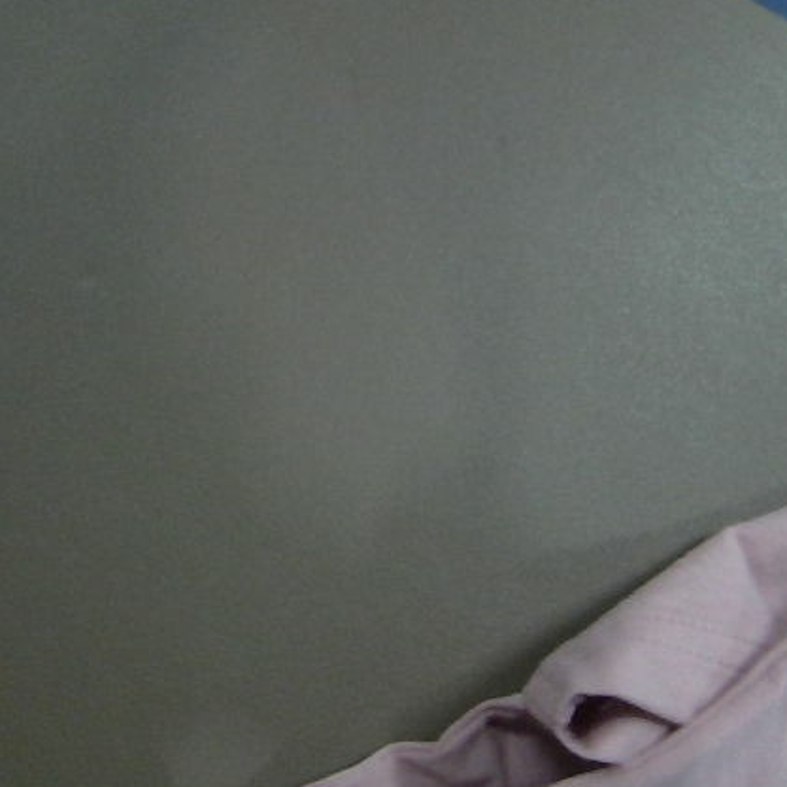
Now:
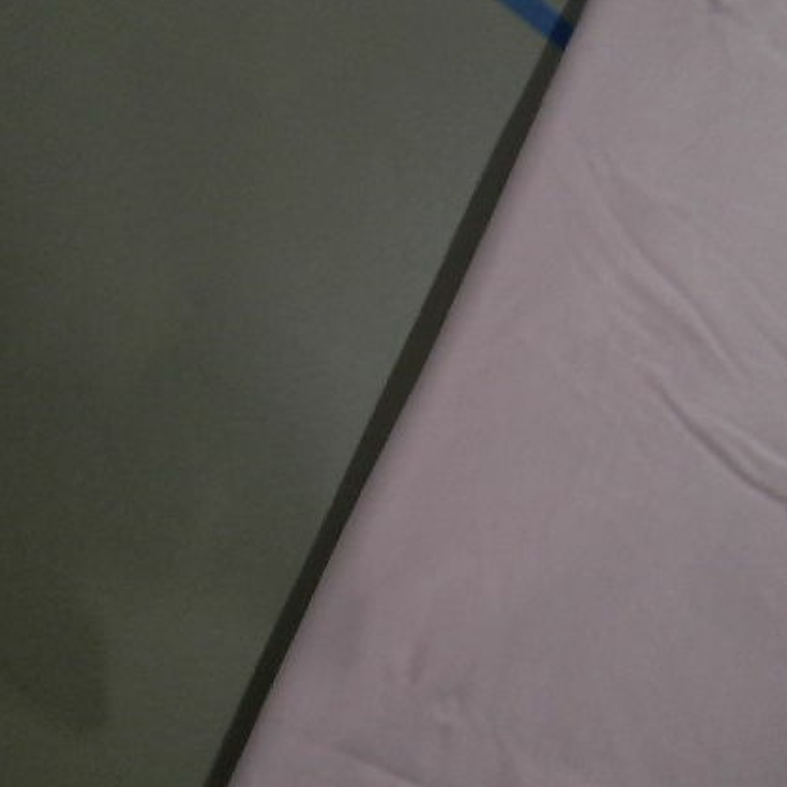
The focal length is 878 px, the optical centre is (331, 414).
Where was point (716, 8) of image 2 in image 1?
out of view
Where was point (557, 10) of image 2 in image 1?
out of view
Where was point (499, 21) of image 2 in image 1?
out of view
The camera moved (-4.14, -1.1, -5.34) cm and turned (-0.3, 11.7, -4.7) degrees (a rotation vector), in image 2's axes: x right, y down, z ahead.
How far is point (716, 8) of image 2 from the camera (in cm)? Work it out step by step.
In image 1: out of view, so can't triangulate
Depth ≈ 29.1 cm
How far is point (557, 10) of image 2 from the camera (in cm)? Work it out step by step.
In image 1: out of view, so can't triangulate
Depth ≈ 27.1 cm
